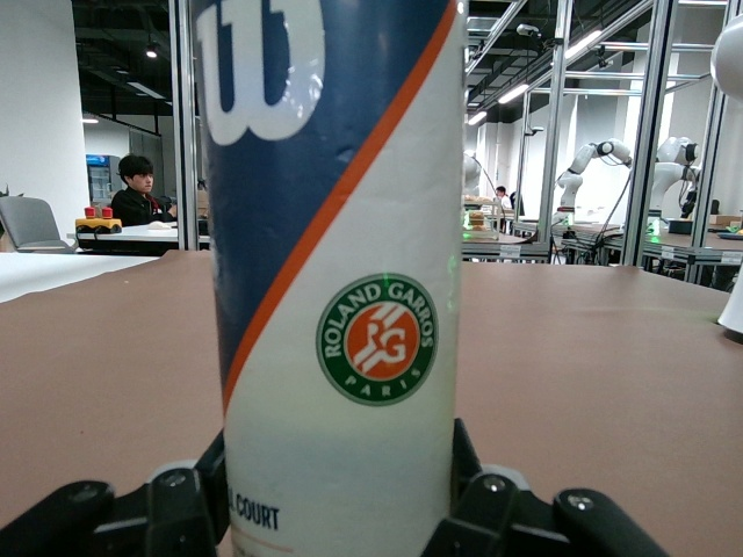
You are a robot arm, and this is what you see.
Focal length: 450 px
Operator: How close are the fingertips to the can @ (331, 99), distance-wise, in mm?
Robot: approx. 125 millimetres
